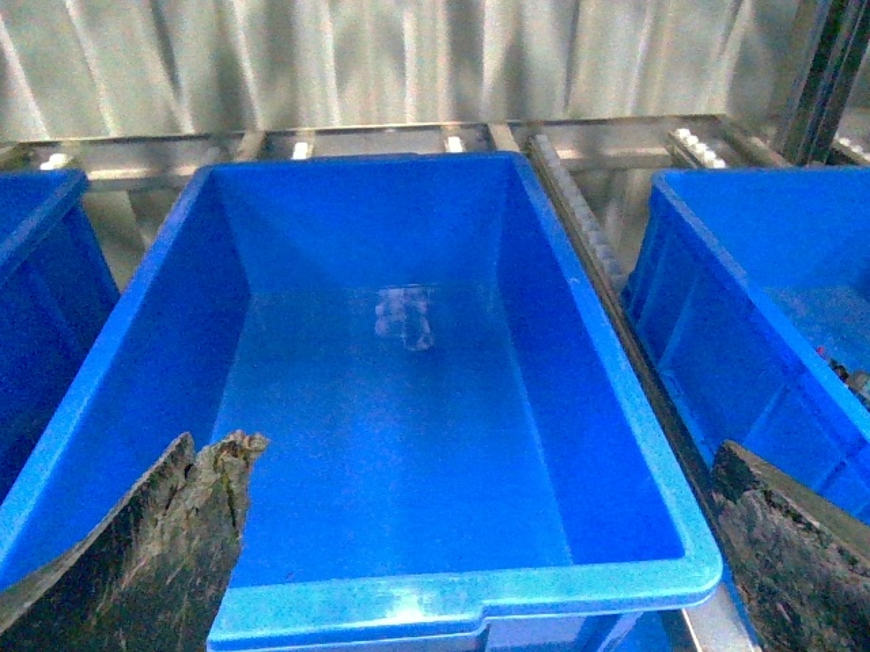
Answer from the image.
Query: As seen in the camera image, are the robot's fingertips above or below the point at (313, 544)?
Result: Above.
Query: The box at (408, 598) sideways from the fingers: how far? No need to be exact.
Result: Left: 0.02 meters.
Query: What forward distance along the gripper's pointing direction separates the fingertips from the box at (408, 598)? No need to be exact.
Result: 0.07 meters.
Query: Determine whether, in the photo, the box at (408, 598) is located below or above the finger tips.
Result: Below.
